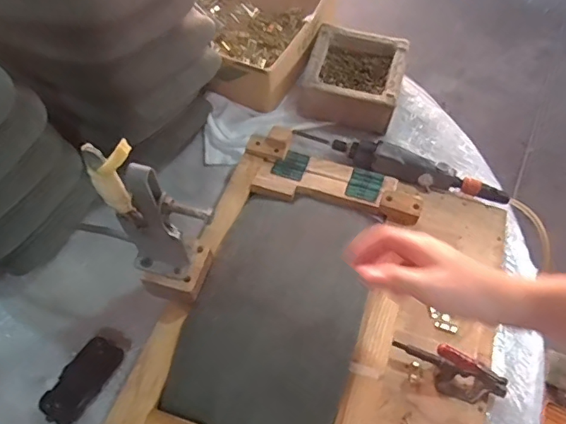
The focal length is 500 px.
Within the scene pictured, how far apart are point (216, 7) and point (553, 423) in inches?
50.28

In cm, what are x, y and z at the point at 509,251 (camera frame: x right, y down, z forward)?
(34.6, 6.0, 75.9)

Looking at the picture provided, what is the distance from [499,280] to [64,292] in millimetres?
571

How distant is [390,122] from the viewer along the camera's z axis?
874 millimetres

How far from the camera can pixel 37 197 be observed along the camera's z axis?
66.1cm

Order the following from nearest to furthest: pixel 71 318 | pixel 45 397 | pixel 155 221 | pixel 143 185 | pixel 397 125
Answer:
pixel 143 185 → pixel 155 221 → pixel 45 397 → pixel 71 318 → pixel 397 125

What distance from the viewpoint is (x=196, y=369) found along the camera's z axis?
587 millimetres

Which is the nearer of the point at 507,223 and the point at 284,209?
the point at 284,209

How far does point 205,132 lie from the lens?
2.802 feet

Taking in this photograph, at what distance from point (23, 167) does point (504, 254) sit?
675mm

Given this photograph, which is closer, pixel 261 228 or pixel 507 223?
pixel 261 228

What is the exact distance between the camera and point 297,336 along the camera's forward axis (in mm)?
618

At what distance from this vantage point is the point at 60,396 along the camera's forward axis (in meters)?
0.610

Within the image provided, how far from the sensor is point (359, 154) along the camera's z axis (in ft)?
2.679

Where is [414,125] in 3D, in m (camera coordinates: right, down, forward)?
(0.233, -0.154, 0.884)

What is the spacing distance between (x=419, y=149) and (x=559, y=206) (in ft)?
4.209

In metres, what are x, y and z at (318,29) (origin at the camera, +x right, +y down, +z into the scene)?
(0.063, -0.327, 0.893)

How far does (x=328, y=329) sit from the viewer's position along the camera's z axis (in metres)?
0.623

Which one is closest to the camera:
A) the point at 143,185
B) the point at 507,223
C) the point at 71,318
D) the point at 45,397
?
the point at 143,185

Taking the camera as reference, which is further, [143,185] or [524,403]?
[524,403]

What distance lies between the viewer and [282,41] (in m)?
0.969

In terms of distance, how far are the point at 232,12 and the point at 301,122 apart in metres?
0.304

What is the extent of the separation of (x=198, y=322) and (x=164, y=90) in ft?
1.063
